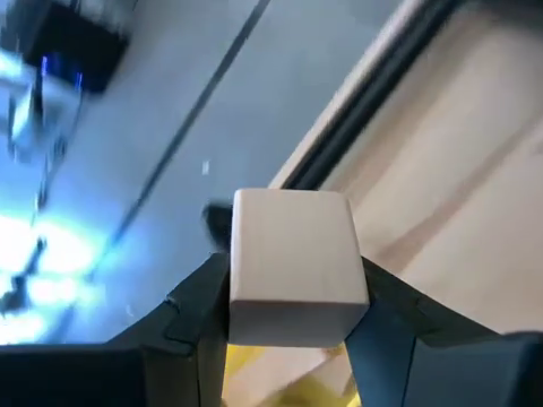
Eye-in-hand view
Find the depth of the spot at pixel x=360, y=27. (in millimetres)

1343 mm or so.

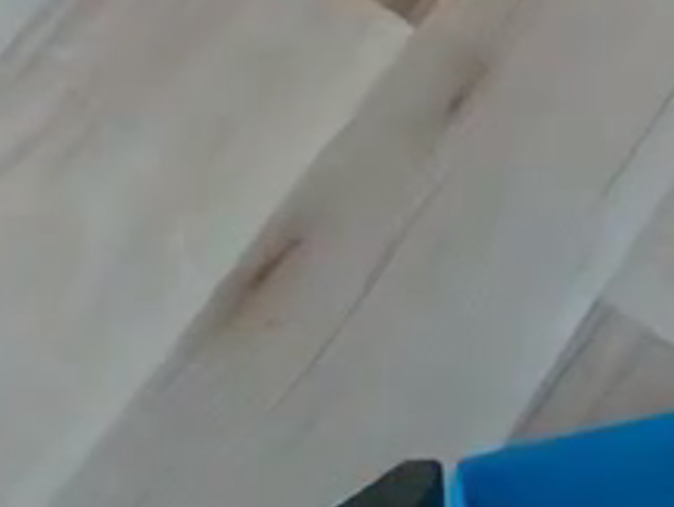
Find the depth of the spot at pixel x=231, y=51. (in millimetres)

154 mm or so.

